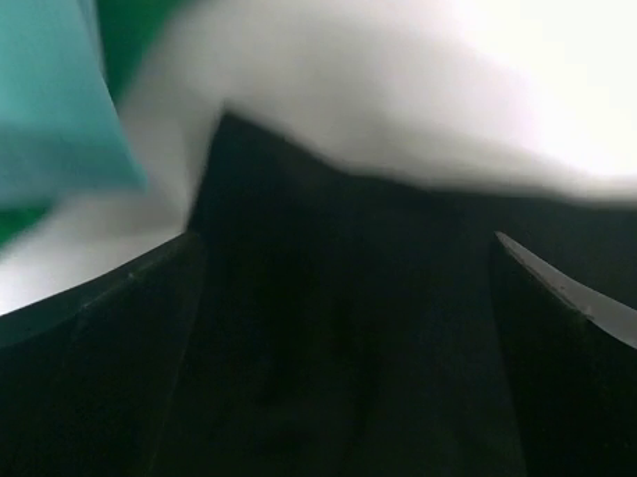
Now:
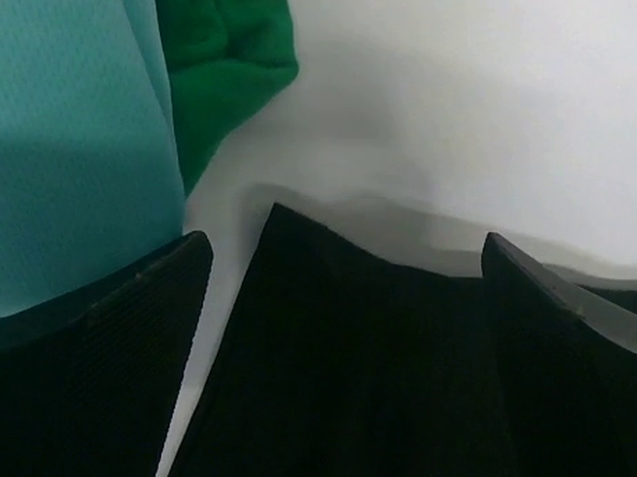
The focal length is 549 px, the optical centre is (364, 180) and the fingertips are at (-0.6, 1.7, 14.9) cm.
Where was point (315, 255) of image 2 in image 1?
[273, 166]
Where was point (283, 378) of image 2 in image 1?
[245, 296]
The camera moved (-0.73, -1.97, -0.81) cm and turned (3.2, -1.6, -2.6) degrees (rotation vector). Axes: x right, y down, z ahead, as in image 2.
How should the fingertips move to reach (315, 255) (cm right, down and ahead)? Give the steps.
Same point in image 1: (273, 166)
Lens distortion: small
With the camera's turn undone = (273, 166) rotated by (-3.2, 1.6, 2.6) degrees = (289, 193)
Disparity in y = 193 - 255 = -62 px
Pixels from centre = 193 - 180 = 13 px
Depth = (focal length · move down - pixels from centre · move ahead) / disparity = (549 · (-1.97) - 13 · (-0.81)) / (-62) = (-1081.53 - (-10.53)) / (-62) = -1071 / (-62) = 17.3 cm
Right of the camera = (x - centre x) · depth / focal length = (315 - 364) · 17.3 / 549 = -1.5 cm
Down from the camera = (y - centre y) · depth / focal length = (255 - 180) · 17.3 / 549 = 2.4 cm
Offset = (right, down, depth) - fingertips = (-1.5, 2.4, 17.3) - (-0.6, 1.7, 14.9) = (-0.9, 0.7, 2.4) cm
Between the fingers? no
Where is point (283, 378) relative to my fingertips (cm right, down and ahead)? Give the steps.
Same point in image 1: (245, 296)
Lens distortion: small
With the camera's turn undone = (245, 296) rotated by (-3.2, 1.6, 2.6) degrees = (254, 322)
Disparity in y = 322 - 378 = -56 px
Pixels from centre = 322 - 180 = 142 px
Depth = (focal length · move down - pixels from centre · move ahead) / disparity = (549 · (-1.97) - 142 · (-0.81)) / (-56) = (-1081.53 - (-115.02)) / (-56) = -966.51 / (-56) = 17.3 cm
Right of the camera = (x - centre x) · depth / focal length = (283 - 364) · 17.3 / 549 = -2.6 cm
Down from the camera = (y - centre y) · depth / focal length = (378 - 180) · 17.3 / 549 = 6.2 cm
Offset = (right, down, depth) - fingertips = (-2.6, 6.2, 17.3) - (-0.6, 1.7, 14.9) = (-2.0, 4.5, 2.4) cm
Between the fingers? no
